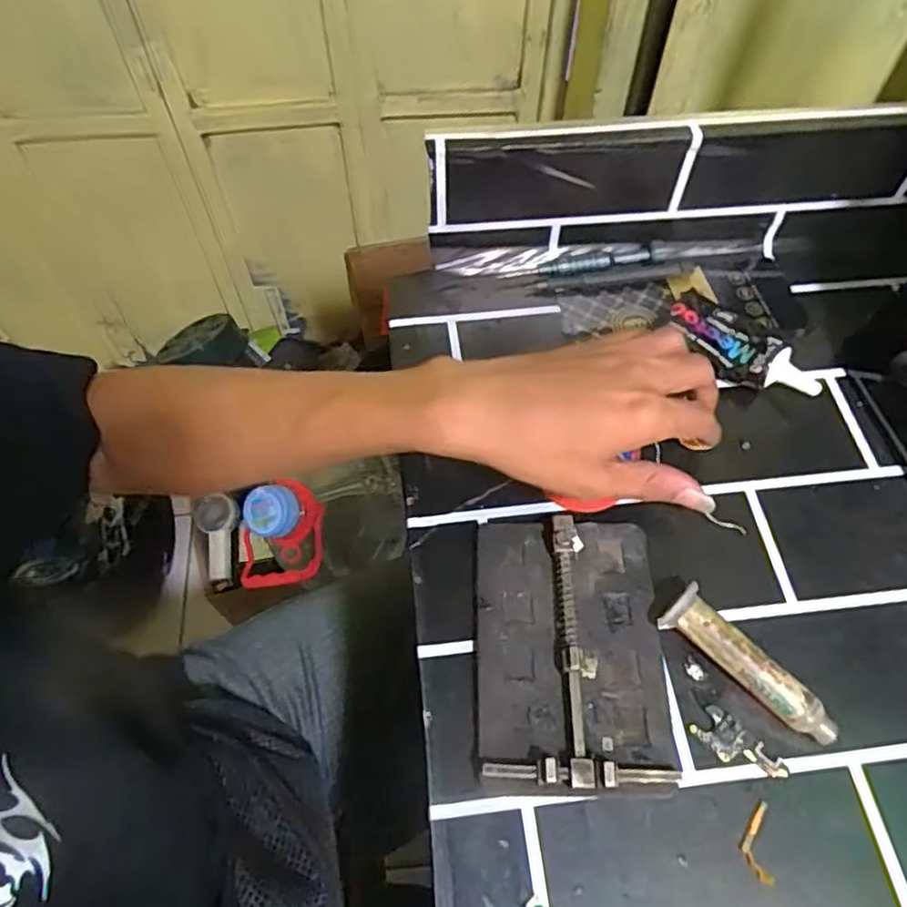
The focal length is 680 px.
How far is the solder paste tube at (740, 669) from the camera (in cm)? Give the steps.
Opposite edges: (673, 600), (828, 746)
Actual size across the line of sight ≈ 10.0 cm
Apparent size = √((828 - 673)² + (746 - 600)²) = 213 px
Distance = focal length · actual size / apparent size = 680 · 10.0 / 213 = 31.9 cm
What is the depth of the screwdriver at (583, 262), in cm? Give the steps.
Opposite edges: (496, 267), (666, 256)
Actual size across the line of sight ≈ 11.4 cm
Apparent size = √((666 - 496)² + (267 - 256)²) = 170 px
Distance = focal length · actual size / apparent size = 680 · 11.4 / 170 = 45.6 cm
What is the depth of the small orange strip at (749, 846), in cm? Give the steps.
Opposite edges: (760, 801), (768, 886)
Actual size across the line of sight ≈ 3.7 cm
Apparent size = √((768 - 760)² + (886 - 801)²) = 85 px
Distance = focal length · actual size / apparent size = 680 · 3.7 / 85 = 29.6 cm
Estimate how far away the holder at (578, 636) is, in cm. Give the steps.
Opposite edges: (566, 514), (568, 791)
Actual size across the line of sight ≈ 13.3 cm
Apparent size = √((568 - 566)² + (791 - 514)²) = 277 px
Distance = focal length · actual size / apparent size = 680 · 13.3 / 277 = 32.6 cm
